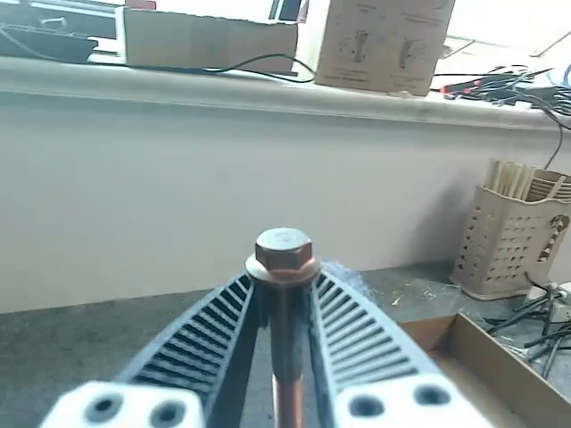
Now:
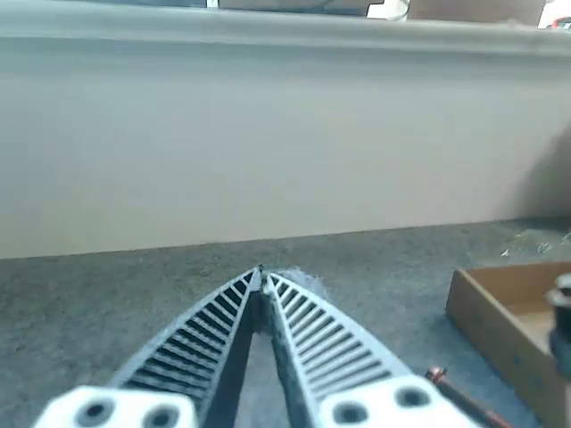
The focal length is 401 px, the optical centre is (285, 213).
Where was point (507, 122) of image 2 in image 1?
[399, 181]
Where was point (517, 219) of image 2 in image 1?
[407, 267]
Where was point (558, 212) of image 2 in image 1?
[442, 259]
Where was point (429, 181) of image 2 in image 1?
[332, 232]
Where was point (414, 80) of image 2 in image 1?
[319, 141]
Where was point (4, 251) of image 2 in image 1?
out of view
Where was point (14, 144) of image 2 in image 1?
out of view
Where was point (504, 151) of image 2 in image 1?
[397, 205]
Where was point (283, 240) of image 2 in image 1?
[189, 290]
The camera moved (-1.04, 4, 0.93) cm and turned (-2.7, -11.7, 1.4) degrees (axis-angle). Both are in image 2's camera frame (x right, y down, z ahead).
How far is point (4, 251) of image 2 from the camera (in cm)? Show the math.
In image 1: out of view, so can't triangulate
Depth by eye ≈ 46.0 cm
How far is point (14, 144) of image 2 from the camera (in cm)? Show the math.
In image 1: out of view, so can't triangulate
Depth by eye ≈ 41.8 cm
